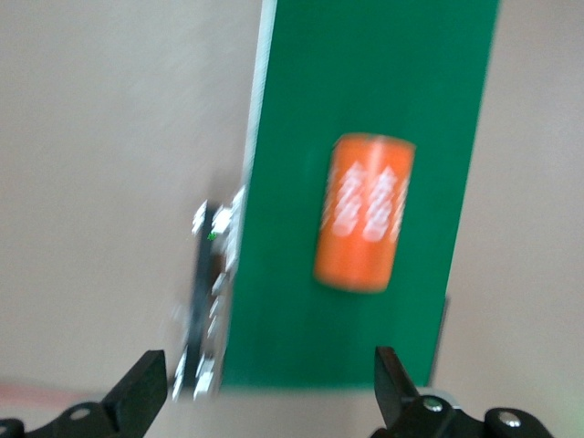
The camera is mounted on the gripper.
distance from camera to the surface at column 294, row 151?
=> 219 millimetres
distance from camera to the surface at column 255, row 35?
=> 272 millimetres
Going by depth from the camera, is the surface at column 404, row 81 the nearer one relative to the surface at column 45, row 379?
=> yes
Please estimate how far the surface at column 64, row 83 lies from the surface at column 45, row 379.
=> 222 millimetres
From this vantage point, how far off is the surface at column 97, row 88?
=> 254 millimetres
what depth is the surface at column 72, row 252 at
=> 263 millimetres
What is the distance between the camera and the surface at column 64, row 83?
=> 250 millimetres
